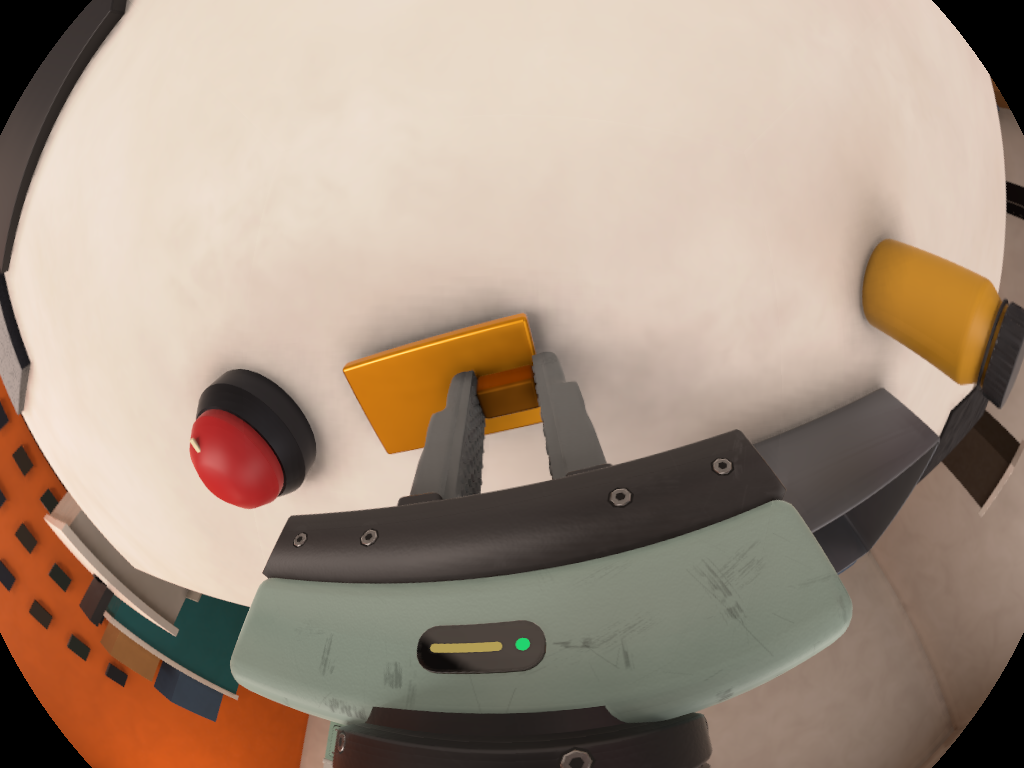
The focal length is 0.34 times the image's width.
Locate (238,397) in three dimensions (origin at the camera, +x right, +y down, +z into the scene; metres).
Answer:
(-0.152, 0.007, 0.148)

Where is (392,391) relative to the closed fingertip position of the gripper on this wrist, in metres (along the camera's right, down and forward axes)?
(-0.054, 0.005, 0.002)

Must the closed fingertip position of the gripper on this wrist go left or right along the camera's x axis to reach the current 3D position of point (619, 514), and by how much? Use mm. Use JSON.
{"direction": "right", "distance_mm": 20}

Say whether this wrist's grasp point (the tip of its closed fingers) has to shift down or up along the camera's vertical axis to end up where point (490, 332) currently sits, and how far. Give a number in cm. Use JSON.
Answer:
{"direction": "up", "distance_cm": 2.0}

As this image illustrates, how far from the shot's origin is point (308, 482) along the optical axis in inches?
8.31

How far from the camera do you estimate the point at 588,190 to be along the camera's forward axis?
129 millimetres

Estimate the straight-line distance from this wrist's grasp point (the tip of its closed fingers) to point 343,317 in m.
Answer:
0.09

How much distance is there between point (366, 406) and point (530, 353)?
8.4 cm

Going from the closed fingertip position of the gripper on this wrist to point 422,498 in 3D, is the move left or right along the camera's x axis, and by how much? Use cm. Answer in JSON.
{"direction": "left", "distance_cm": 2.1}

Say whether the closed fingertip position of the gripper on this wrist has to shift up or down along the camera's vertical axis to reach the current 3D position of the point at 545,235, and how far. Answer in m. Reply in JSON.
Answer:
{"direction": "up", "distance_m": 0.063}

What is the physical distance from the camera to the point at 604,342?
0.540 feet

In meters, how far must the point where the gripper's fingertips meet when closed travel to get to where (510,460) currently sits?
0.07

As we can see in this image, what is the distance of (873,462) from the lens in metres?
0.14

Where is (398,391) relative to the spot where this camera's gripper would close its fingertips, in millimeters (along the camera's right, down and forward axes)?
(-51, 5, 2)

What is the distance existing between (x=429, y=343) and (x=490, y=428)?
0.05 meters

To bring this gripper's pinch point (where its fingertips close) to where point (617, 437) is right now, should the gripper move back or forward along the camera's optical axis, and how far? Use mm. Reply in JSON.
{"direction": "forward", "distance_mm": 42}

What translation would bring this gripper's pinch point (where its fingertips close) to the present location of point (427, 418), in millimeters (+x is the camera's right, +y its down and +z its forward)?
(-39, 18, 10)

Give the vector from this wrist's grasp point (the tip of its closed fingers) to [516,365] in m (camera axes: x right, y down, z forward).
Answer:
(0.004, -0.007, -0.003)

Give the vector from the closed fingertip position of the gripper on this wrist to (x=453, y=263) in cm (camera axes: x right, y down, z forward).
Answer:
(-2.4, -5.2, -0.9)

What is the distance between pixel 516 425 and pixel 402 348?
65 mm
